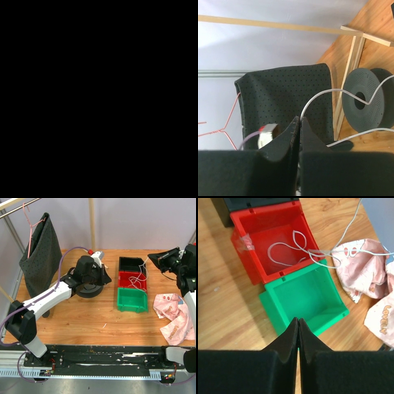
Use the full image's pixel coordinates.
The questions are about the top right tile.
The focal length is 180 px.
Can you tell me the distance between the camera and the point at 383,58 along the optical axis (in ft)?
1.672

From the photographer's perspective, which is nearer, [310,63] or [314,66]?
[314,66]

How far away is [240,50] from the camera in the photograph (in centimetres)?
76.6

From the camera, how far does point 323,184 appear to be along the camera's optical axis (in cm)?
2.9

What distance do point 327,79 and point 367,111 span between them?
282 mm

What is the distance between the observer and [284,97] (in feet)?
2.234

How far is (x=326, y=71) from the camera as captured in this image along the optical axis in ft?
2.425

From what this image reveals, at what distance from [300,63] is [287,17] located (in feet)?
1.153

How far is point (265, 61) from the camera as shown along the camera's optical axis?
877 mm

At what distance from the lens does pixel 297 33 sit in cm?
70.2

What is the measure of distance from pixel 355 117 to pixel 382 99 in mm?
133

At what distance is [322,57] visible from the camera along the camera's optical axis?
897 mm

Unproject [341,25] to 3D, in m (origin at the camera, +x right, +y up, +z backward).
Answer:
(0.181, 0.283, -0.675)

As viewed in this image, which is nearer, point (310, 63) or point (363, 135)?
point (363, 135)

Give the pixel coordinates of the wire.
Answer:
(312, 98)

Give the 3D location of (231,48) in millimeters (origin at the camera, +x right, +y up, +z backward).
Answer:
(-265, 205, -745)

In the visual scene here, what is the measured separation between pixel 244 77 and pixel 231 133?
1.244 ft
